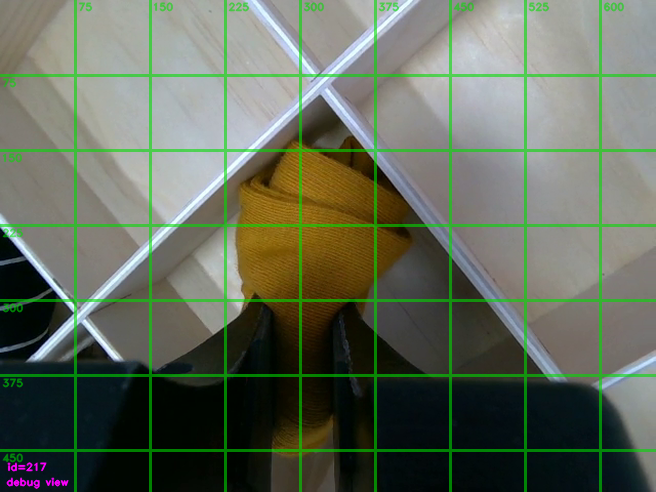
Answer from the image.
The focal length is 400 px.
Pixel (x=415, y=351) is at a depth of 16 cm.
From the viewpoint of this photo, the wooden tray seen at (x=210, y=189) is 11 cm away.
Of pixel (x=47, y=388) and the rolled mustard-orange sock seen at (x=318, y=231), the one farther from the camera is the rolled mustard-orange sock seen at (x=318, y=231).
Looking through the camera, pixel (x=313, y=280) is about 11 cm away.
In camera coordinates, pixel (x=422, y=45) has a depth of 13 cm.
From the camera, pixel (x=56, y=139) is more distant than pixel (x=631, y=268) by 4 cm.
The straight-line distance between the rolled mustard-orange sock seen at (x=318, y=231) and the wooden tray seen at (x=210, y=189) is 3 cm.
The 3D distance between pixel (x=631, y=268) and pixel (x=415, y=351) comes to 8 cm.
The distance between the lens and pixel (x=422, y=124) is 14 cm.
